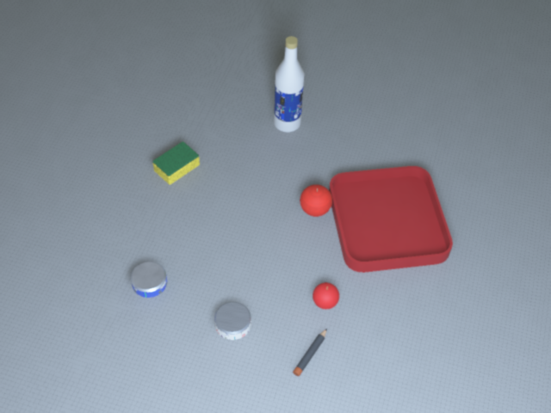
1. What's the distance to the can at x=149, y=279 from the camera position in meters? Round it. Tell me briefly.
The camera is separated from the can at x=149, y=279 by 1.9 m.
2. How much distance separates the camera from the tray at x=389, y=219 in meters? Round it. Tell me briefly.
Relative to the camera, the tray at x=389, y=219 sits at a depth of 2.1 m.
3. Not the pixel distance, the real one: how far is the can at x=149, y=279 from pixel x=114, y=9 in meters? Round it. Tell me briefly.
Going straight from the can at x=149, y=279 to pixel x=114, y=9 covers 1.0 m.
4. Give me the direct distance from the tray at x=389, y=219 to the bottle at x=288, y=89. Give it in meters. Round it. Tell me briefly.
Straight-line distance, the tray at x=389, y=219 to the bottle at x=288, y=89: 0.4 m.
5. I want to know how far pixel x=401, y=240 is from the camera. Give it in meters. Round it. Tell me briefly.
Looking through the camera, pixel x=401, y=240 is about 2.0 m away.
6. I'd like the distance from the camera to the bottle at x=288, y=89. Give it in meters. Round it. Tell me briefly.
The range from the camera to the bottle at x=288, y=89 is 2.1 m.
